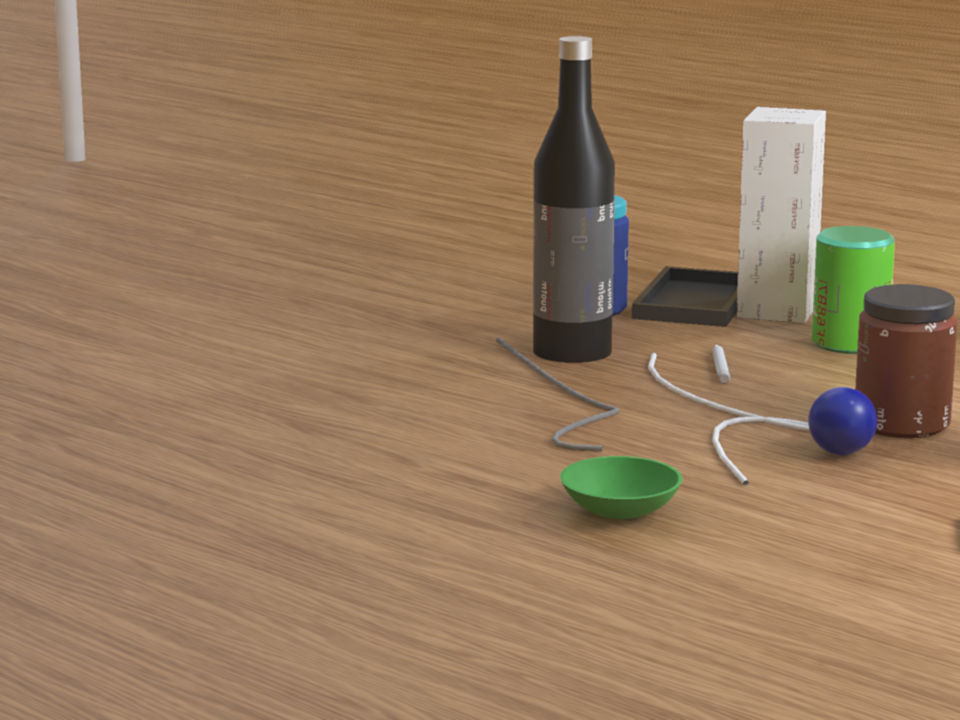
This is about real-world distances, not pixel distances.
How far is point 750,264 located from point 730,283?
130mm

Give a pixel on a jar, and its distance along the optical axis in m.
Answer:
[907,358], 1.834 m

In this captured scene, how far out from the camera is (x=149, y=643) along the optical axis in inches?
57.96

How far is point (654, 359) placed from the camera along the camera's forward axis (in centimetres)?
206.3

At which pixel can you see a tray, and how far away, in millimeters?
(689, 297), 2270 millimeters

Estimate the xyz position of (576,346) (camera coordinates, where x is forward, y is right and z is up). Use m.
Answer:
(2.061, 0.091, 0.013)

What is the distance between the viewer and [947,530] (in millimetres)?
1662

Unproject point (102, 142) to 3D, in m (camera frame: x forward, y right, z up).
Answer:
(3.041, -0.525, 0.303)

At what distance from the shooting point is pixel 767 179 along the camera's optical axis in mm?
2157

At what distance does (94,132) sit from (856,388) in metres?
1.543

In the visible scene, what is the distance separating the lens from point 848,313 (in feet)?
6.810

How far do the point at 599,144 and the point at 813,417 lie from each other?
14.45 inches

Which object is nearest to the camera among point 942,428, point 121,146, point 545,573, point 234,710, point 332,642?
point 234,710

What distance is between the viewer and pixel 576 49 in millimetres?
2000

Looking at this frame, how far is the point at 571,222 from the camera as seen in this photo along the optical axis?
202.5cm

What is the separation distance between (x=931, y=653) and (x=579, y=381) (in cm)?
62.2

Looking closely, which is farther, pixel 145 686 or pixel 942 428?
pixel 942 428

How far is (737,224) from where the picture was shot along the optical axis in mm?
2582

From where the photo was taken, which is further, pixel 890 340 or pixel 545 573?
pixel 890 340
